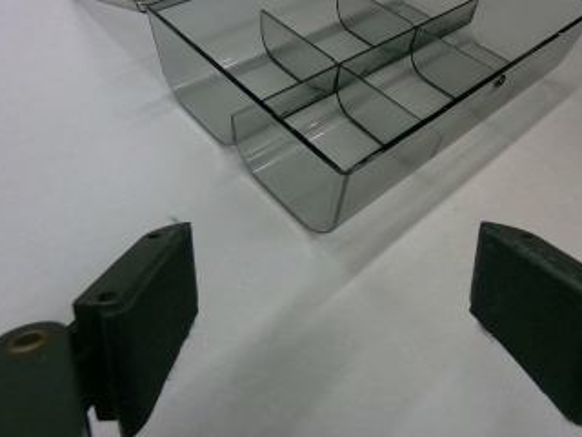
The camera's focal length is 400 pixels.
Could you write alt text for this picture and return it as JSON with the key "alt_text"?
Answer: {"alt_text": "A see-through grey plastic organizer with compartments on a pale surface, viewed between two dark gripper jaws."}
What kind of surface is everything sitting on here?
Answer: It is a plain, smooth, whitish surface with some soft shadows on it.
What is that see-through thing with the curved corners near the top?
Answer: It looks like a smoky clear plastic box or tray split into compartments by thin dividers.
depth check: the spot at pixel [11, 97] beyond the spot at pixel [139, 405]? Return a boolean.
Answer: true
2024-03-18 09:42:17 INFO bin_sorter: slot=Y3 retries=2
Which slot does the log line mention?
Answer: The log line gives the slot as Y3.
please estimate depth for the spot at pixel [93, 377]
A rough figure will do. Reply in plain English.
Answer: Measured from the camera, the spot at pixel [93, 377] is 7 centimetres away.
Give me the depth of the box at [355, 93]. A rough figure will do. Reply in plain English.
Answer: In this image, the depth of the box at [355, 93] is roughly 19 centimetres.
